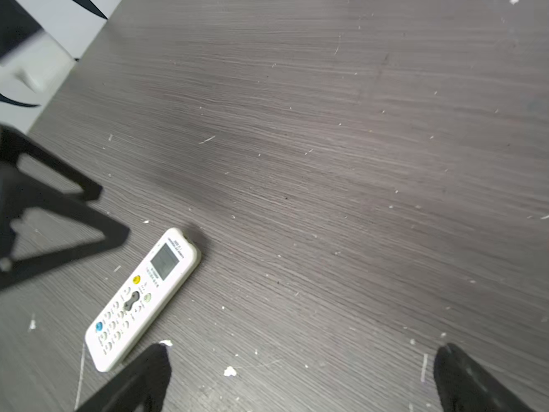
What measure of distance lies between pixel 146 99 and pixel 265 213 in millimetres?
297

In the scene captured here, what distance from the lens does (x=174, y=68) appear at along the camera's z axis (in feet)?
1.475

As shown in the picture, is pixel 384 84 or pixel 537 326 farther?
pixel 384 84

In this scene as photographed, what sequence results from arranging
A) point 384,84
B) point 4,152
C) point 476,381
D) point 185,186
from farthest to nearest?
point 185,186 > point 384,84 > point 4,152 > point 476,381

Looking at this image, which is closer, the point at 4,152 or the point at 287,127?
the point at 4,152

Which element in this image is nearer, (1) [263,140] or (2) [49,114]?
(1) [263,140]

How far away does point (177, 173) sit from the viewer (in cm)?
36.0

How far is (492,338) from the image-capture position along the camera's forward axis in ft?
0.570

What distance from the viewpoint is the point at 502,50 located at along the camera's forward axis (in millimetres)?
237

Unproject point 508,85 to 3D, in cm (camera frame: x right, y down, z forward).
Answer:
(20.8, -10.0, 22.4)

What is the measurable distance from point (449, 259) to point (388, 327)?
0.220 ft

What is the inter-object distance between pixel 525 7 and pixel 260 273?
35.0 centimetres

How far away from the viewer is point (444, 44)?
10.42 inches

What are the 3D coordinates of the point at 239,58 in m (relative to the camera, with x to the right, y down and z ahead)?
(-0.048, -0.193, 0.392)

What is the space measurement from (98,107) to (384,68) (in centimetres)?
46.5

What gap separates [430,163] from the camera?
0.230 metres

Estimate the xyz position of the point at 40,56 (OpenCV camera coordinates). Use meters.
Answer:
(-0.141, -0.086, 0.183)

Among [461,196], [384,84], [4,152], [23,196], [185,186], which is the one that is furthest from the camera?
[185,186]

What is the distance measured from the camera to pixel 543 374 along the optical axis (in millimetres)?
157

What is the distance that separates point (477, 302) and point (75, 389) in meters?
0.381

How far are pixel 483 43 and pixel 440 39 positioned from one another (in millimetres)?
40

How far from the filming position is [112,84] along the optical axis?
50.9 cm

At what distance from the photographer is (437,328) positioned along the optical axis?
0.189 m
